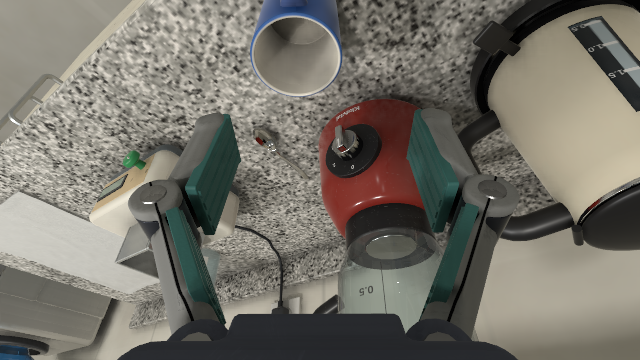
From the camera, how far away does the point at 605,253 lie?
0.469m

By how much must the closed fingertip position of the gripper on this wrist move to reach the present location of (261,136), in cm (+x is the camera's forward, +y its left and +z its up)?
(35.0, 8.7, 5.0)

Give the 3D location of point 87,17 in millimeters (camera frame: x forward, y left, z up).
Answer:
(1228, 861, 602)

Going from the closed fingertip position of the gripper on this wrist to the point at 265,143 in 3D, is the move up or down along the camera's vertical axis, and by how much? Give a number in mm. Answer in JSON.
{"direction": "up", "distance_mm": 41}

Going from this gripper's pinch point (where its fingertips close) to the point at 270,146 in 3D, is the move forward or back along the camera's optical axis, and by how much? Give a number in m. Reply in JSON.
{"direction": "forward", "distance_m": 0.360}

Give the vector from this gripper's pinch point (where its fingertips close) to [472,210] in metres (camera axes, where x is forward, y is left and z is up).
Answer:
(-0.044, -0.041, -0.022)

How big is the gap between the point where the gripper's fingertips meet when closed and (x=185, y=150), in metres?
0.052

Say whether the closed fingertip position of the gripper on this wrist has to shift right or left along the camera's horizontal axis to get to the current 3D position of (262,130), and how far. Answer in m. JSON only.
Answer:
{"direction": "left", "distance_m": 0.083}

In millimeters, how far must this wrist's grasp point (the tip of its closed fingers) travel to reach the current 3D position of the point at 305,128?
348

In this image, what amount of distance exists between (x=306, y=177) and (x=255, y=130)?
129 millimetres

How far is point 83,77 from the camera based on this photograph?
413 mm

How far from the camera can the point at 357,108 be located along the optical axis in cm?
42.1

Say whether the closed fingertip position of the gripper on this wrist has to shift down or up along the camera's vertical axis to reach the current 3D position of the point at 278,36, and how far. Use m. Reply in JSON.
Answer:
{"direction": "up", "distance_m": 0.142}

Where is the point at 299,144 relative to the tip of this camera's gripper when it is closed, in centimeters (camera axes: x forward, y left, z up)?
(36.7, 3.2, 4.0)

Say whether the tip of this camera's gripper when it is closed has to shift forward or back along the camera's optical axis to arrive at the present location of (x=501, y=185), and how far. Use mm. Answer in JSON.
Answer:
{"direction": "back", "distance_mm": 39}

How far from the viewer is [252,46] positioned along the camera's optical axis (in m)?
0.278

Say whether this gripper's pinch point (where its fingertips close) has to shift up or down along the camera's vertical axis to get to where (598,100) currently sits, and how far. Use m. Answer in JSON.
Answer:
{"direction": "up", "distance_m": 0.051}

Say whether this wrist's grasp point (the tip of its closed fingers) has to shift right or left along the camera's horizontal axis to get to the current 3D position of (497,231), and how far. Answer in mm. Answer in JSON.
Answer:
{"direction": "right", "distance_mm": 52}
